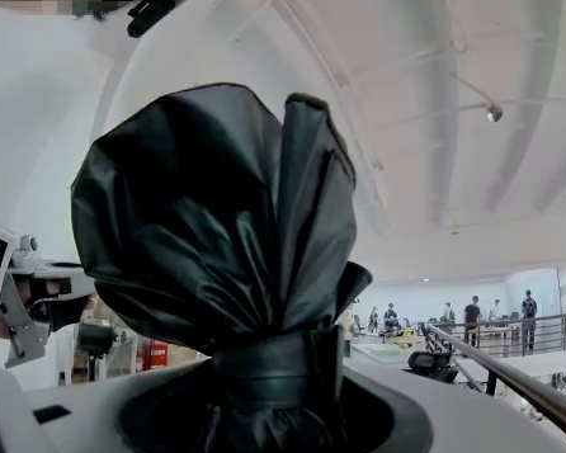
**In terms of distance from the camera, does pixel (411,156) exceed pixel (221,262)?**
yes

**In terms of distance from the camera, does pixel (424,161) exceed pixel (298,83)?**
yes

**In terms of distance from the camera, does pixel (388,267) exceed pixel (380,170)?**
yes

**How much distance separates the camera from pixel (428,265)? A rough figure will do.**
3.8 meters

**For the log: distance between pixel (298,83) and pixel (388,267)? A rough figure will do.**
4.3 meters

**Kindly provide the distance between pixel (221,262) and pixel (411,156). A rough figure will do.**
3.3 meters

